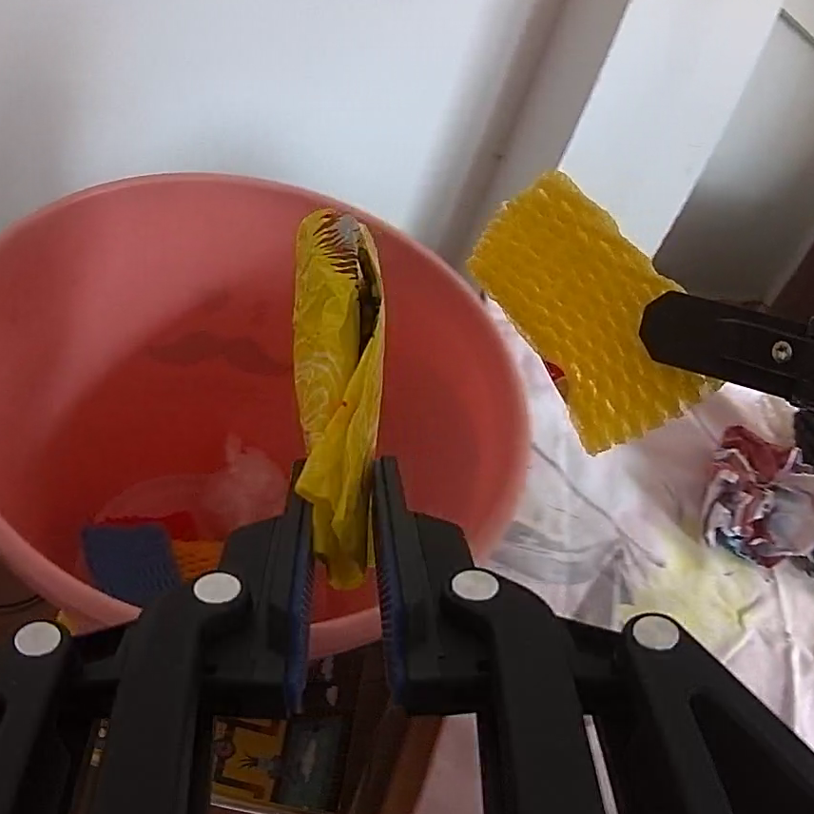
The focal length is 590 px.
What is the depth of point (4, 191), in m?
0.565
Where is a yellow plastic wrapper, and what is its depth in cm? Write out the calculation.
Pixel: (338, 370)
Opposite edges: (296, 399), (381, 399)
Span in pixels = 381 - 296 = 85 px
True span ≈ 1.8 cm
Distance = focal length × true span / span in pixels = 590 × 1.8 / 85 = 12.5 cm
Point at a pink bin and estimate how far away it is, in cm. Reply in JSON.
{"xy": [48, 370], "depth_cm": 25.5}
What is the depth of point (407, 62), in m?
0.611
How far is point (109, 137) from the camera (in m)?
0.569
